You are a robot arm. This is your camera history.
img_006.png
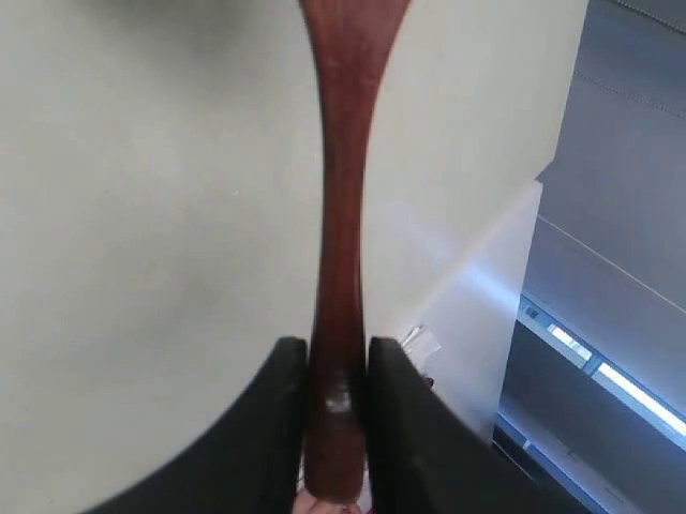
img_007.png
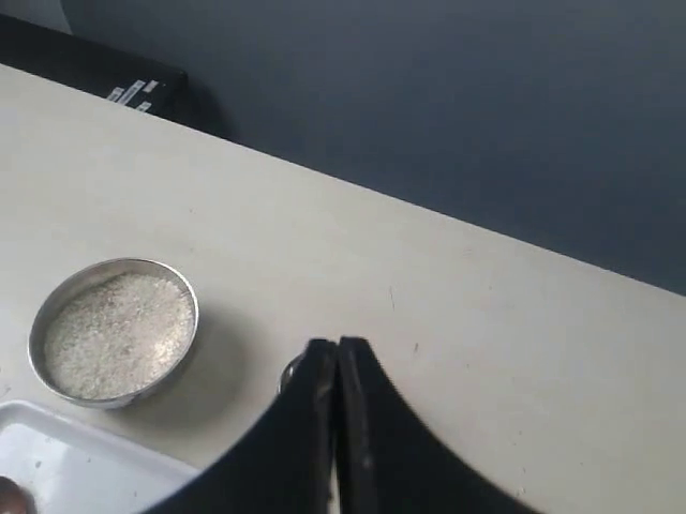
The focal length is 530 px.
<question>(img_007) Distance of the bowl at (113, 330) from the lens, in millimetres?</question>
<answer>478 mm</answer>
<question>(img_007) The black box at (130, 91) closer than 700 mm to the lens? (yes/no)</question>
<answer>no</answer>
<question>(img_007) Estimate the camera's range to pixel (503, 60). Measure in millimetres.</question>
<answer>729 mm</answer>
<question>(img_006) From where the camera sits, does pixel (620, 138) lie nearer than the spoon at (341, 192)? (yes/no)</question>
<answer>no</answer>
